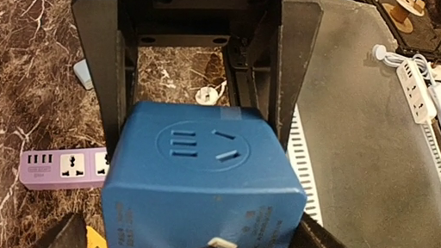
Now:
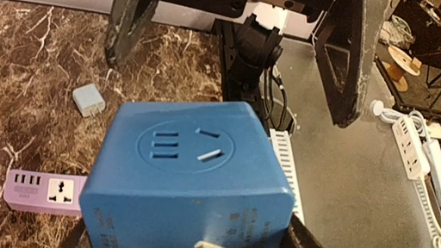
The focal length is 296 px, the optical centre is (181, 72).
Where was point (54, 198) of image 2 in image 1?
[67, 173]
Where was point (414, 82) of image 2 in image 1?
[419, 22]
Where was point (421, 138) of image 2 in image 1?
[426, 81]
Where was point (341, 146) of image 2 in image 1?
[345, 93]
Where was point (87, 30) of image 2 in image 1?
hidden
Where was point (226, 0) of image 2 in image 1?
moved
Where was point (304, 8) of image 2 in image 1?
moved
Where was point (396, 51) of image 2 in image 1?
out of view
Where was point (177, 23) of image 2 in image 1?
out of view
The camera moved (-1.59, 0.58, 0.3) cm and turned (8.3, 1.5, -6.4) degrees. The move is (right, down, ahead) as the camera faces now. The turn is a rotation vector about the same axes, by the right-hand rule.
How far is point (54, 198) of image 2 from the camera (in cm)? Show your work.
Match in image 1: (67, 173)
Lens distortion: too large to triangulate
Depth ≈ 33.2 cm
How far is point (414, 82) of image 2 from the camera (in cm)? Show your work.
Match in image 1: (419, 22)
Lens distortion: too large to triangulate
Depth ≈ 234.2 cm
